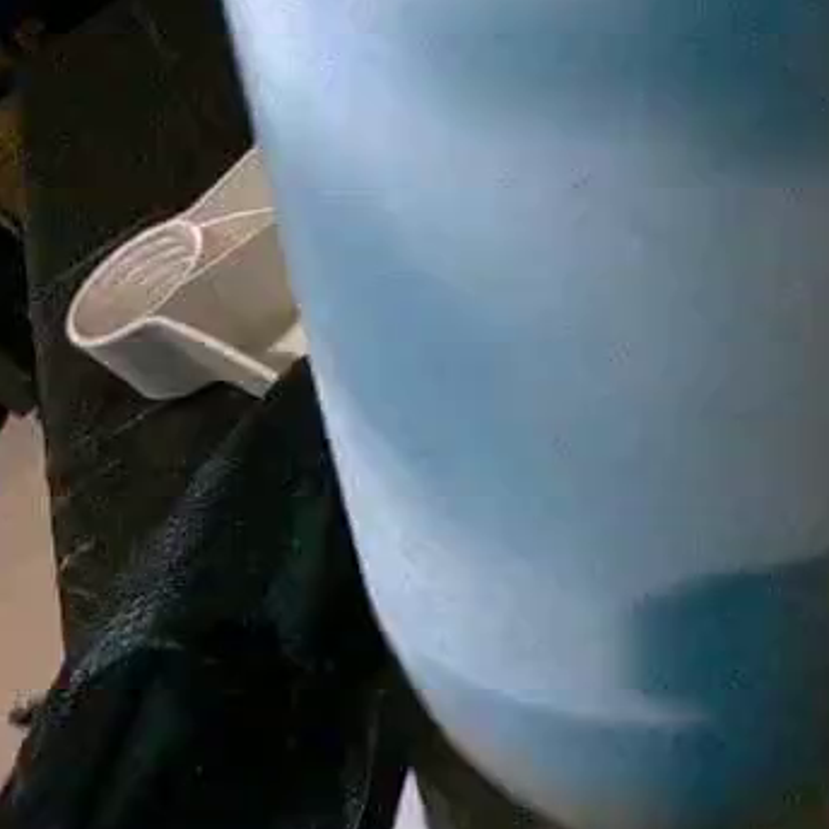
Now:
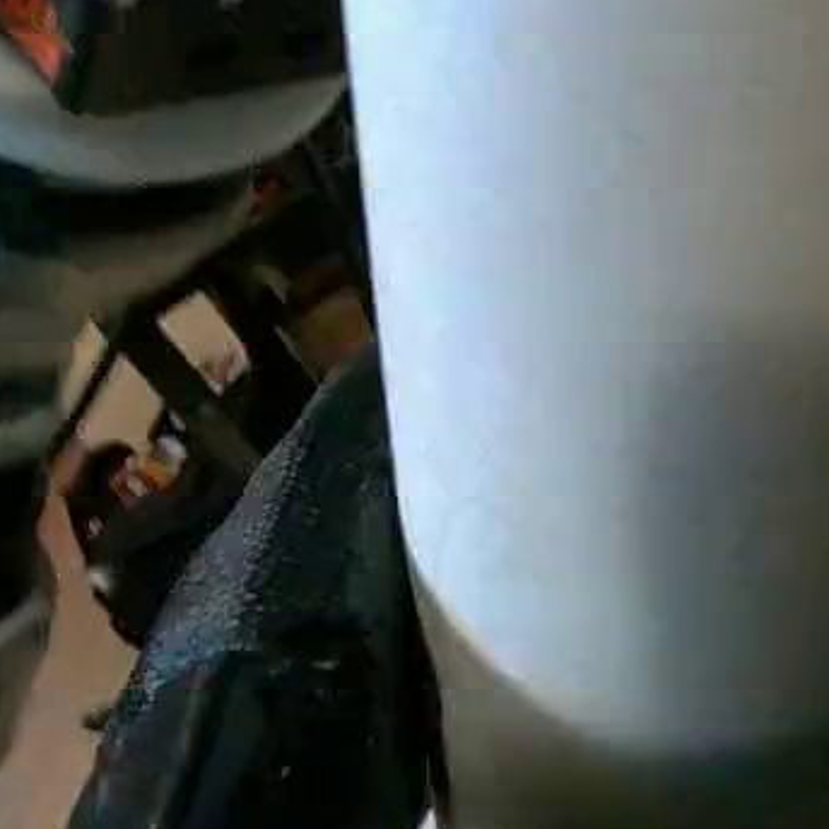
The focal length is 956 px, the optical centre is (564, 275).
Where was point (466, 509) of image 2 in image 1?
moved
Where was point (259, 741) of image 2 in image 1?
on the gripper
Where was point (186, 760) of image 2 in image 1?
on the gripper
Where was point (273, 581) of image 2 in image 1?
on the gripper
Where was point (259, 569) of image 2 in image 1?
on the gripper
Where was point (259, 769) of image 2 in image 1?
on the gripper
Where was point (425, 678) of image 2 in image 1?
on the gripper
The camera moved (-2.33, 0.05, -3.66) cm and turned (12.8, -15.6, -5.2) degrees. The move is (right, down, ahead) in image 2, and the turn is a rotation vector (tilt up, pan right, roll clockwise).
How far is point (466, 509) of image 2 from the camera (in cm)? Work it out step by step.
In image 1: it moved, so can't triangulate
Depth by eye ≈ 6.2 cm
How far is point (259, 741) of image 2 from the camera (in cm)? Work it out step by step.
In image 1: it moves with the camera, so can't triangulate
Depth by eye ≈ 5.5 cm
